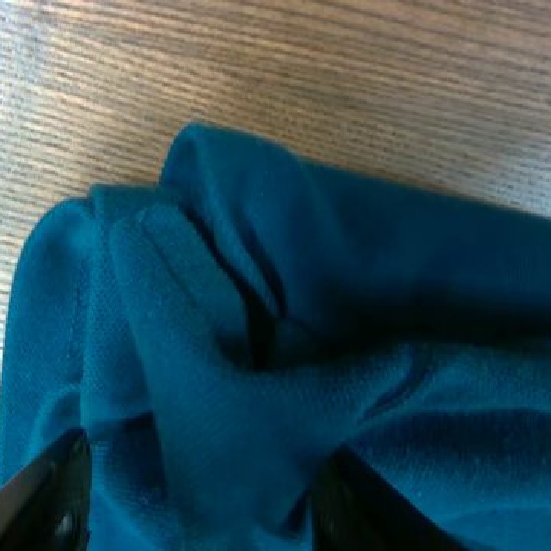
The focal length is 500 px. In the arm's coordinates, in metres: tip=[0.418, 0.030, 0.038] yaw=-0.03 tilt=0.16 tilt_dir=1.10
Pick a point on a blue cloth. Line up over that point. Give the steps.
Blue cloth: pixel (279, 308)
Spot straight below the gripper: (196, 439)
Gap right in the picture ≈ 0.022 m
Gap up in the picture ≈ 0.017 m
Picture right, in the arm's axes = (cos(yaw), sin(yaw)) = (cos(-0.03), sin(-0.03)) = (1.000, -0.030)
Picture up, in the arm's axes = (-sin(yaw), cos(yaw)) = (0.030, 1.000)
Move = gap right × picture right + gap up × picture up = 0.022 × (1.000, -0.030) + 0.017 × (0.030, 1.000) = (0.023, 0.016) m
Target = tip + move = (0.418, 0.030) + (0.023, 0.016) = (0.441, 0.046) m
Distance to move = √(0.023² + 0.016²) = 0.028 m
Lined up to begin with (within 0.02 m)? 0.028 ≥ 0.02, so no
